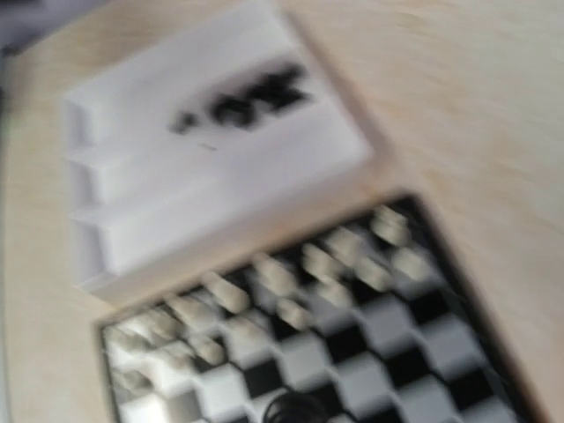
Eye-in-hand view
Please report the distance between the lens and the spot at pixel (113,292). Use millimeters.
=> 376mm
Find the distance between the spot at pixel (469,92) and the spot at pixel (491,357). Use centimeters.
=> 24.3cm
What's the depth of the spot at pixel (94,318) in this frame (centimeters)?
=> 37.8cm
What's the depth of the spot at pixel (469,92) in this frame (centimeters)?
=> 39.6cm
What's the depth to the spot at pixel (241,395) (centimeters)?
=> 30.3cm
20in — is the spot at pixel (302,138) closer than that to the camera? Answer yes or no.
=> Yes
